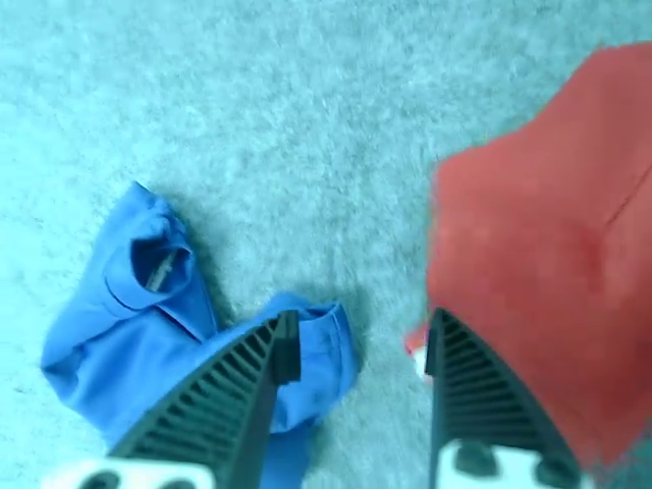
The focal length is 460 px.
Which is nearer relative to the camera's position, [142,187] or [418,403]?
[418,403]

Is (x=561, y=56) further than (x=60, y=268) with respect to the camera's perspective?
No

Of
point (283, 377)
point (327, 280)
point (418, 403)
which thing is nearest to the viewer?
point (283, 377)

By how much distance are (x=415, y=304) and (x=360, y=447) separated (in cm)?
7.8

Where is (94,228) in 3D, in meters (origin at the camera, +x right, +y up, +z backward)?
(-0.154, 0.011, -0.309)

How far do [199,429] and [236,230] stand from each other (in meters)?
0.197

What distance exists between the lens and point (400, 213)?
25.1cm

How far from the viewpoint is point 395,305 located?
0.797 ft

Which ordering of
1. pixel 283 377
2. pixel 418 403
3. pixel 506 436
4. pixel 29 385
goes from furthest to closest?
1. pixel 29 385
2. pixel 418 403
3. pixel 283 377
4. pixel 506 436

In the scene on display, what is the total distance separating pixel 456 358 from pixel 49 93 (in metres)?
0.359

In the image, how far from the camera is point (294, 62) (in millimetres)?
286

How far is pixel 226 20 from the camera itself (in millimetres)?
306

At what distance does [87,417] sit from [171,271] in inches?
3.49

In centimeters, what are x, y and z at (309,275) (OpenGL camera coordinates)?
(-0.8, -1.7, -25.9)

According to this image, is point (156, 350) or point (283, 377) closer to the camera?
point (283, 377)

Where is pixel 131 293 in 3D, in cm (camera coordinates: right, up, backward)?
(-9.4, -2.4, -22.5)

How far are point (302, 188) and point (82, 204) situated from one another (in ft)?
0.522

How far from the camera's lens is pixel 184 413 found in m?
0.091

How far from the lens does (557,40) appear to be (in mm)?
243

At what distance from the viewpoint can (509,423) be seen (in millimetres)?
87

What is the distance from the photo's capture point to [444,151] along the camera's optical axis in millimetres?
250

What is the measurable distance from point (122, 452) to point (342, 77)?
0.790 ft

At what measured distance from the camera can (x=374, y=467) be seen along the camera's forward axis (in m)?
0.232
